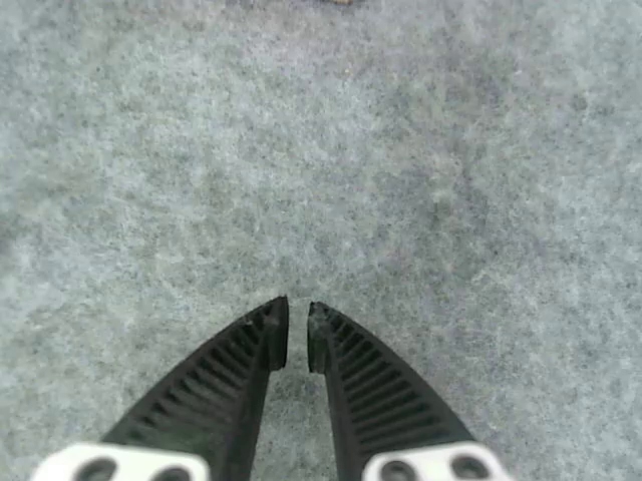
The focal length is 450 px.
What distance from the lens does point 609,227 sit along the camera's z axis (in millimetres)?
157

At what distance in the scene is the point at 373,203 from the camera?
145mm

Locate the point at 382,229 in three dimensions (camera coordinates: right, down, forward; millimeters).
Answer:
(17, -4, 145)

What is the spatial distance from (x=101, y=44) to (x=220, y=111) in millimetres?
41

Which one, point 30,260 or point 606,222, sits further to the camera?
point 606,222

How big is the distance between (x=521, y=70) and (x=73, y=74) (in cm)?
14.5

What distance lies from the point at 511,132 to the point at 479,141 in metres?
0.012

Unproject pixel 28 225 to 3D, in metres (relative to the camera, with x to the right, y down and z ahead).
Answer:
(-0.087, -0.004, 0.131)

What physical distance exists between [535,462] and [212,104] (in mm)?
154

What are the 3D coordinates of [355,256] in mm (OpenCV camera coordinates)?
(8, 5, 143)

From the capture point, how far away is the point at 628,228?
0.158 m

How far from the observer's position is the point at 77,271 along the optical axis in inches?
5.18

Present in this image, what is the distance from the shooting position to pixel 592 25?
16.2cm

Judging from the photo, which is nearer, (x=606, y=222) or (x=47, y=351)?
(x=47, y=351)

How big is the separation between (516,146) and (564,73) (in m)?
0.033

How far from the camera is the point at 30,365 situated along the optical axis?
12.7 cm

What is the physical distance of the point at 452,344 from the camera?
146mm

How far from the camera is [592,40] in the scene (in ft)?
0.529

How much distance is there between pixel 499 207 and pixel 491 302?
3.2 cm

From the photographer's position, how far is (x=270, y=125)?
5.65 inches
